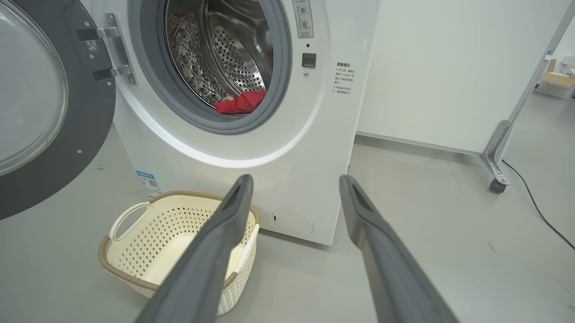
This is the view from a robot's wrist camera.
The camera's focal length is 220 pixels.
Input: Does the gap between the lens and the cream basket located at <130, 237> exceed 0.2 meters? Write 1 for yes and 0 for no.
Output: 1
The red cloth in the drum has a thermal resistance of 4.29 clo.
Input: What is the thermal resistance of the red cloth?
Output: 4.29 clo
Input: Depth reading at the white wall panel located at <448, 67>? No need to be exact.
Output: Approx. 0.74 meters.
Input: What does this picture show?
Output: A gripper faces an open front-loading washing machine with a red cloth in its drum and a plastic basket on the floor below.
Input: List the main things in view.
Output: Washing machine, red cloth, basket, gripper fingers, white panel on a wheeled stand, black cable
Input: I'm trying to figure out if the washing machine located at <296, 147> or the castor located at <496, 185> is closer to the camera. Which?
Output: The washing machine.
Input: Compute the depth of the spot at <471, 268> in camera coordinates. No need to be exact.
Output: Approx. 0.53 meters.
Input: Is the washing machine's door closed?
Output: No, it's open.
